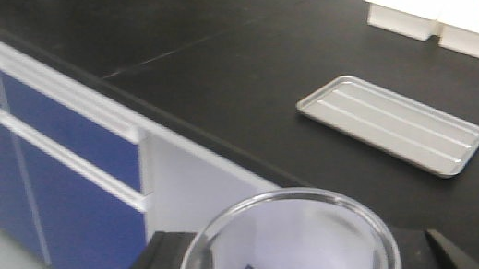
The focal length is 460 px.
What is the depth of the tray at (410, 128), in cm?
65.6
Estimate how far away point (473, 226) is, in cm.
49.0
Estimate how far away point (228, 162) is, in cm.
58.8
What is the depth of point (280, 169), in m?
0.54
